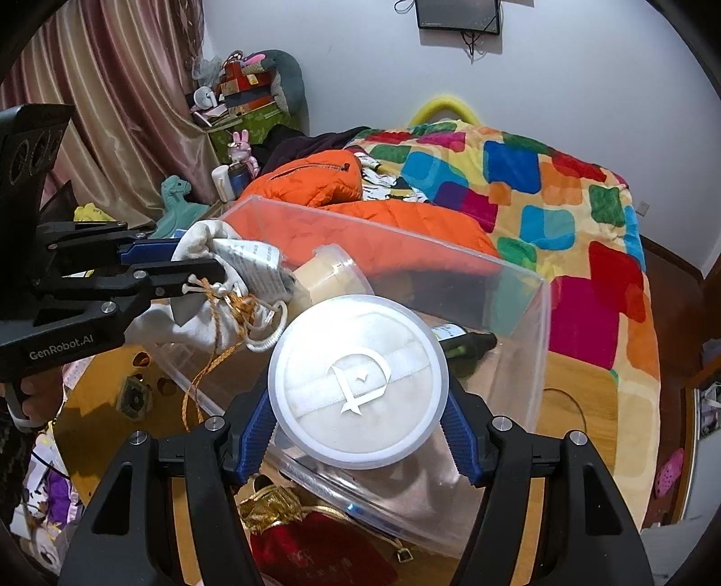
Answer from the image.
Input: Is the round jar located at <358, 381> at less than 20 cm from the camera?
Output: Yes
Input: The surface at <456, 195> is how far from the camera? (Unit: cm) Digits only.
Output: 56.1
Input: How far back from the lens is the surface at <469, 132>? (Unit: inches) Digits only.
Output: 24.7
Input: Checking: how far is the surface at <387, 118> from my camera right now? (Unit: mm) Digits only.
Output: 1363
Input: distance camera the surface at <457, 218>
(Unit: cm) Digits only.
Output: 36.4
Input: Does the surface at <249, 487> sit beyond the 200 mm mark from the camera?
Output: No
